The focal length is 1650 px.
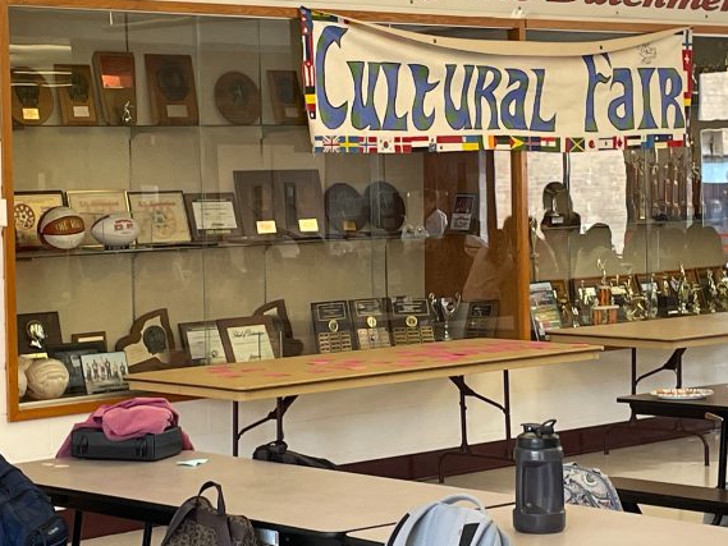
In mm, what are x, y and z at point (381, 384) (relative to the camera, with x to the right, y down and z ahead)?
(83, 516, 7638)

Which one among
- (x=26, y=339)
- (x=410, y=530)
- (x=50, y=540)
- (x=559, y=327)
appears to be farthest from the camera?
(x=559, y=327)

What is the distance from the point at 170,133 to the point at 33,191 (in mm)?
747

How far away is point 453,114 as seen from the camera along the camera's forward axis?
8.35 metres

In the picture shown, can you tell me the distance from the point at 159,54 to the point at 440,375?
6.36 ft

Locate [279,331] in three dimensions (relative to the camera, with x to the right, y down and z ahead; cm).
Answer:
(-41, 28, 795)

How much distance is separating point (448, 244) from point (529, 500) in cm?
482

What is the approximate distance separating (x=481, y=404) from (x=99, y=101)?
8.72 ft

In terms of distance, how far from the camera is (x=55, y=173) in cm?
725

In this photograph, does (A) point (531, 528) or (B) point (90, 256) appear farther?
(B) point (90, 256)

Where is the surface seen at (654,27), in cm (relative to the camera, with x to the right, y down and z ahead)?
(164, -139, 930)

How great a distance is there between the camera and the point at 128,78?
7.42 metres

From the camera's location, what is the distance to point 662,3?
9333 millimetres

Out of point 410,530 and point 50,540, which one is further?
point 50,540

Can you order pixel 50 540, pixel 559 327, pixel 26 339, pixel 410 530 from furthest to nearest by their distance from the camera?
pixel 559 327 > pixel 26 339 > pixel 50 540 > pixel 410 530

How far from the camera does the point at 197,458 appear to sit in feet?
16.8

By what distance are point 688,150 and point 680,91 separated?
415mm

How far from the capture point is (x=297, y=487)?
453cm

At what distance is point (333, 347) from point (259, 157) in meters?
1.01

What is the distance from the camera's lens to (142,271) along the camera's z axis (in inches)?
296

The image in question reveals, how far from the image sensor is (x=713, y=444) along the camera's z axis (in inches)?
367

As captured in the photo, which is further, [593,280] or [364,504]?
[593,280]

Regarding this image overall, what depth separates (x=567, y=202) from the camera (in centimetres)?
910
